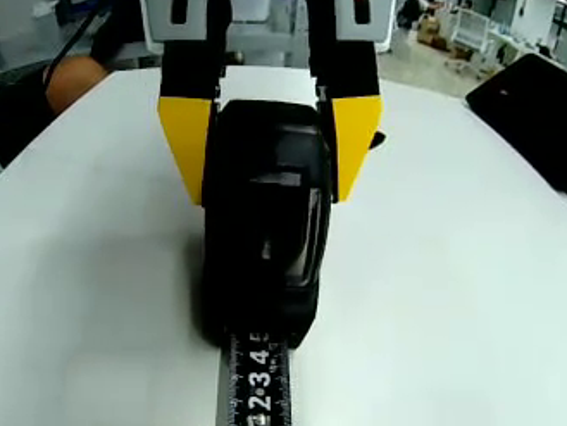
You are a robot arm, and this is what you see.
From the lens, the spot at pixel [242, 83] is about 0.438 meters away.
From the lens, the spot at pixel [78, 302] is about 0.161 meters away.
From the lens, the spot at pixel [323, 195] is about 0.125 meters away.
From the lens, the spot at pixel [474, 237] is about 0.237 meters away.
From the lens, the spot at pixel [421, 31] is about 4.539 meters away.
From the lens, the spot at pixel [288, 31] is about 0.995 meters away.
